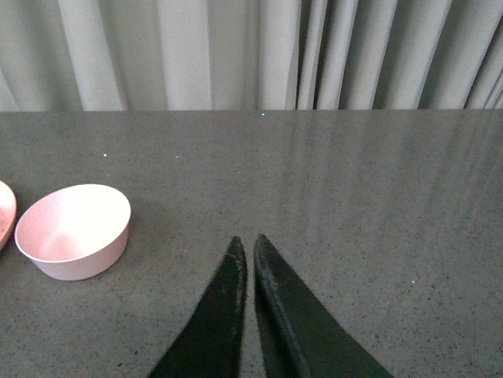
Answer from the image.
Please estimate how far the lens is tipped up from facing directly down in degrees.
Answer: About 54°
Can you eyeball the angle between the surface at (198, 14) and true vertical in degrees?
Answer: About 3°
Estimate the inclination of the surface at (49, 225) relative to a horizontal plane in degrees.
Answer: About 55°
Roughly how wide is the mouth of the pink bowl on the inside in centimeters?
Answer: About 12 centimetres
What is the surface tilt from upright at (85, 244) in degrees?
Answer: About 86°
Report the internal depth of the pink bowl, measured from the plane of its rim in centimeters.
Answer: About 4 centimetres
